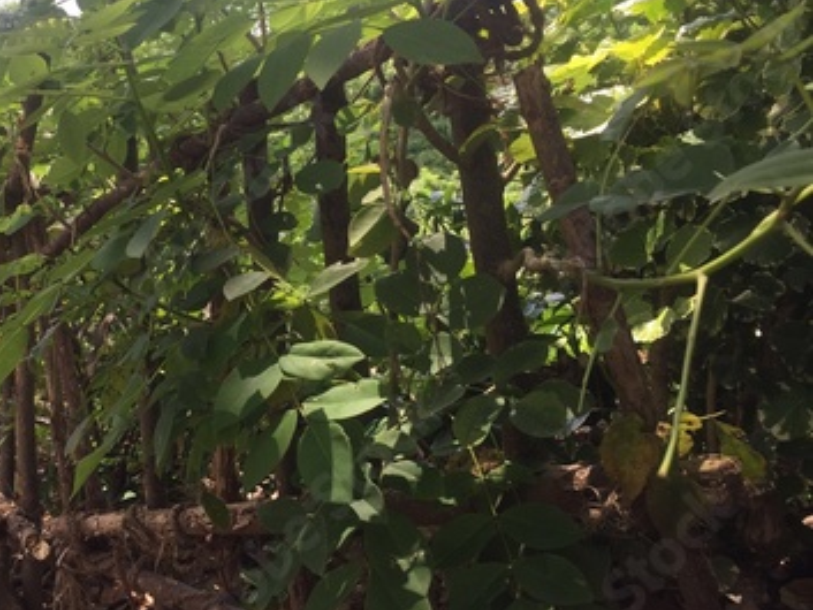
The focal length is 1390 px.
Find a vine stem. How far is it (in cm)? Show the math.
Location: (685, 378)
Edge pixels: (666, 475), (705, 275)
Apparent size = sqrt((705 - 666)^2 + (475 - 275)^2) = 204 px
Actual size: about 20.3 cm
Distance = focal length * actual size / apparent size = 1390 * 20.3 / 204 = 138.3 cm
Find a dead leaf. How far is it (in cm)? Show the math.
Location: (629, 454)
Edge pixels: (625, 415), (634, 498)
Apparent size = sqrt((634 - 625)^2 + (498 - 415)^2) = 83 px
Actual size: about 9.5 cm
Distance = focal length * actual size / apparent size = 1390 * 9.5 / 83 = 159.1 cm
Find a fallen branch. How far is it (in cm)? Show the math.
Location: (157, 523)
Edge pixels: (42, 525), (259, 521)
Apparent size = sqrt((259 - 42)^2 + (525 - 521)^2) = 217 px
Actual size: about 35.4 cm
Distance = focal length * actual size / apparent size = 1390 * 35.4 / 217 = 226.8 cm
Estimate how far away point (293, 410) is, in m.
1.576
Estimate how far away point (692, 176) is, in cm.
147.6
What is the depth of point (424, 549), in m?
1.609
